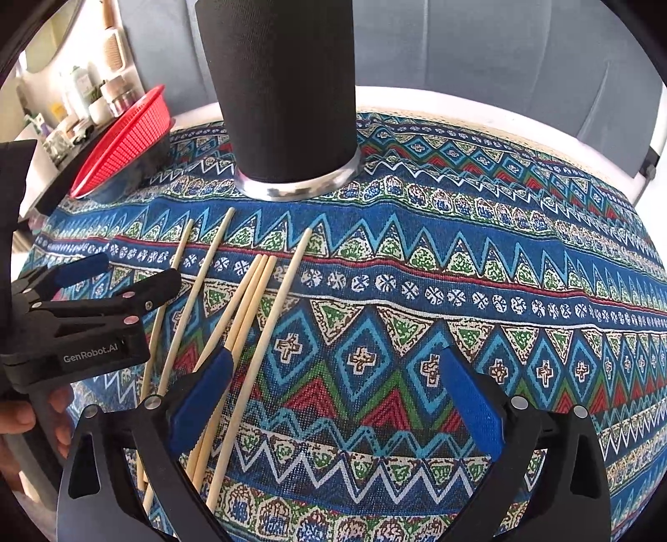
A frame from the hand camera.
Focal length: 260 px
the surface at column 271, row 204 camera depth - 18.5 centimeters.
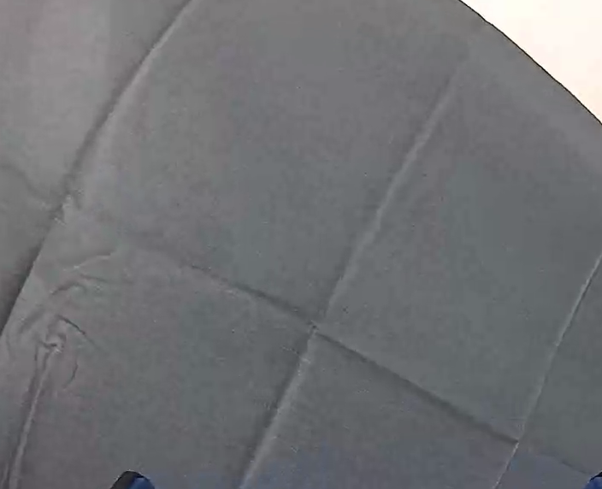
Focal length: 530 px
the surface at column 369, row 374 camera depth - 37.0 centimeters.
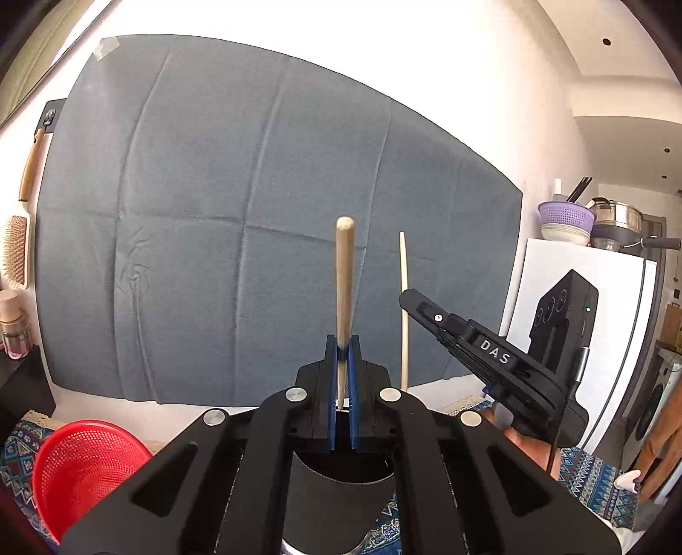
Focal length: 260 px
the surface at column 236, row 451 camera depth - 6.1 centimeters.
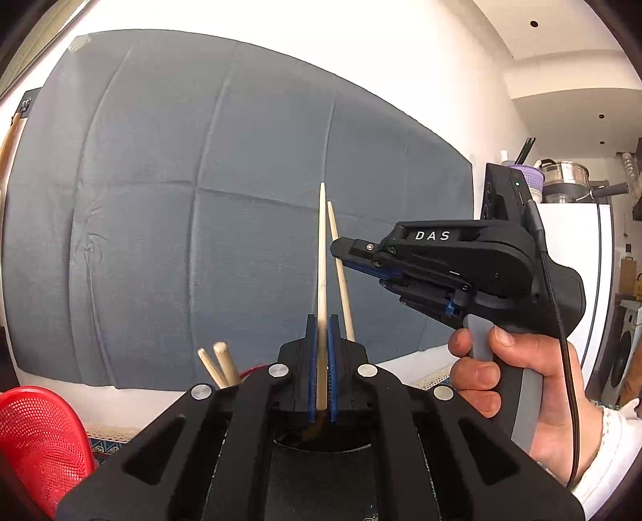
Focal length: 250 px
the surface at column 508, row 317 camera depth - 10.1 centimeters.
